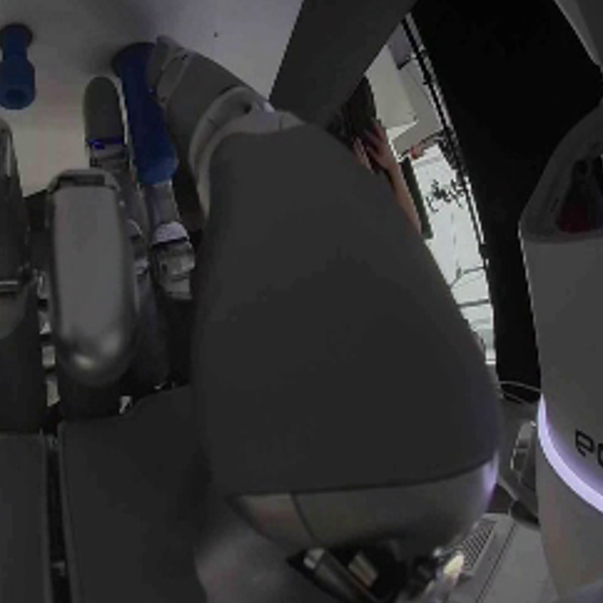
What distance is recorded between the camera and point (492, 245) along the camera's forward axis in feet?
3.56

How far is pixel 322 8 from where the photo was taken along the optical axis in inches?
5.68

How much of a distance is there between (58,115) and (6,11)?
6.6cm

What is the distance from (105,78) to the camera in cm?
10.3

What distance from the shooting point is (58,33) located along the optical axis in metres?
0.07

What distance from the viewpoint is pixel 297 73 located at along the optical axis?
7.90 inches

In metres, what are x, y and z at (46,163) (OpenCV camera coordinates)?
(-0.146, -0.057, 0.148)

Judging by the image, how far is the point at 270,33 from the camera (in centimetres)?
14.1

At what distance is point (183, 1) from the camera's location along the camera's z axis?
0.09 meters

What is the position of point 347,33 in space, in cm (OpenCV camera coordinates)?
(3.4, -13.0, 18.1)

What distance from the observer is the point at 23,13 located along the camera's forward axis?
59 millimetres

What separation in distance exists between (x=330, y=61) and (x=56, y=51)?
178 millimetres

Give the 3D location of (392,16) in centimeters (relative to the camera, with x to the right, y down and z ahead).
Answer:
(6.7, -14.2, 18.2)

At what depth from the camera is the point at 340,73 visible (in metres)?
0.23
